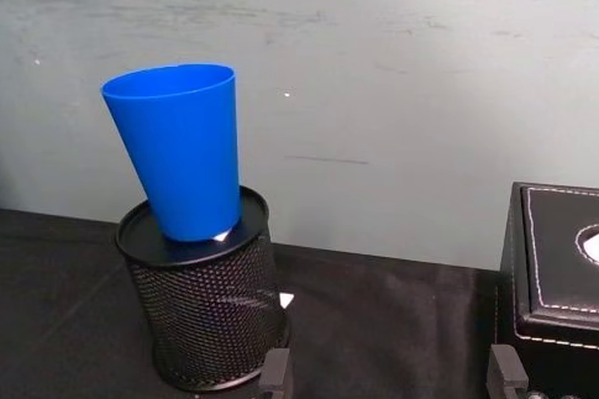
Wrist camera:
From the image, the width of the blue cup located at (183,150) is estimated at 5 cm.
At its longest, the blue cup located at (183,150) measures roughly 9 cm.
